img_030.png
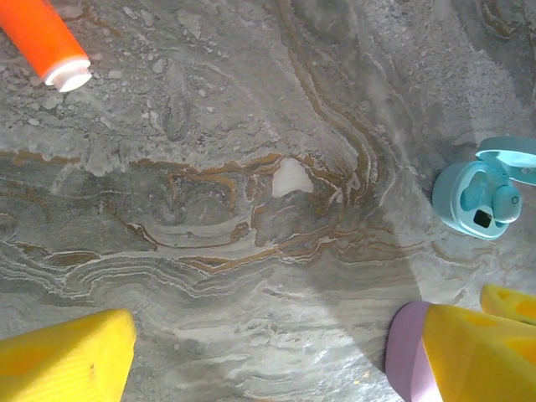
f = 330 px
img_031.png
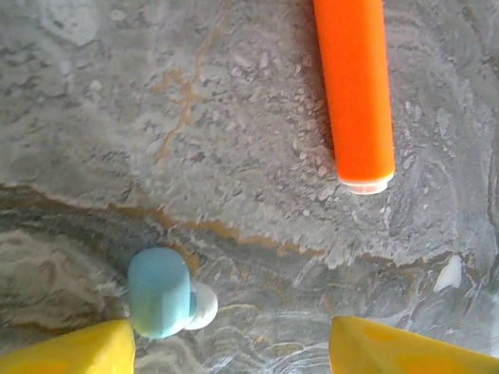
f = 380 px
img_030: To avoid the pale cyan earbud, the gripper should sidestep left.
